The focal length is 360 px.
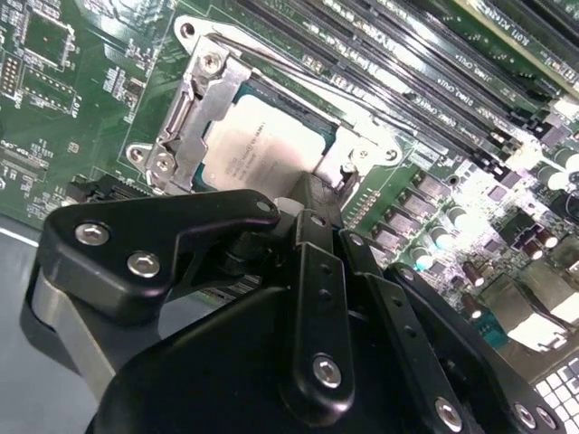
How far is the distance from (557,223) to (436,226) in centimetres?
5.8

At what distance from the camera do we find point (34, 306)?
0.245ft

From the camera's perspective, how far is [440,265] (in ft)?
0.601

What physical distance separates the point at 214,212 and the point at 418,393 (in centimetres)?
6.5

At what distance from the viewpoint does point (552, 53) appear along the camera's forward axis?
13.4cm

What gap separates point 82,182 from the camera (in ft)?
0.536

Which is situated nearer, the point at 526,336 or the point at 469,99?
the point at 469,99

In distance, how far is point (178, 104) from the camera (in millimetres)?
140

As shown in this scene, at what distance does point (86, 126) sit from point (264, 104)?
78mm

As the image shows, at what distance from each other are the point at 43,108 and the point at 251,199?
10.4 cm

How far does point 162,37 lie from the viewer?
0.439ft

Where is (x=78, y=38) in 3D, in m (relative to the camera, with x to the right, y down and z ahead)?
(-0.080, -0.067, 0.135)

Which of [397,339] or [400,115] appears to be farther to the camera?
[400,115]

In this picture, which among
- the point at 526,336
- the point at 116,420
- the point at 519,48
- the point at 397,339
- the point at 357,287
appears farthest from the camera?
the point at 526,336

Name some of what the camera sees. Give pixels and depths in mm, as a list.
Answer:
- metal-framed socket (195, 108): 141 mm
- cpu (267, 149): 146 mm

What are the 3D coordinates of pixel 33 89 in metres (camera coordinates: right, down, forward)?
(-0.103, -0.051, 0.144)

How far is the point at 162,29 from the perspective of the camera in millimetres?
133

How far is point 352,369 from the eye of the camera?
68 millimetres
